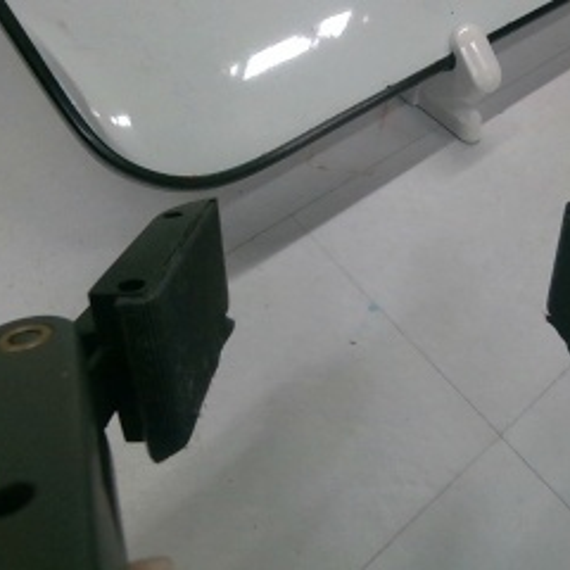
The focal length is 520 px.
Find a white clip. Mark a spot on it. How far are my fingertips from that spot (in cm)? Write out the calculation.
Where the fingertips would meet: at (381, 263), depth ≈ 10.8 cm
White clip: at (447, 96), depth ≈ 17.9 cm
Forward = object depth - fingertip depth = 17.9 - 10.8 = 7.1 cm
Right of the fingertips ≈ 2.6 cm
Down from the fingertips ≈ -6.1 cm
Straight-line distance = √(forward² + right² + down²) = √(7.1² + 2.6² + (-6.1)²) = 9.7 cm
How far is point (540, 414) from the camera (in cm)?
13.9
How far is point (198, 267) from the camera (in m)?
0.094
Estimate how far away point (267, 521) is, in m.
0.121
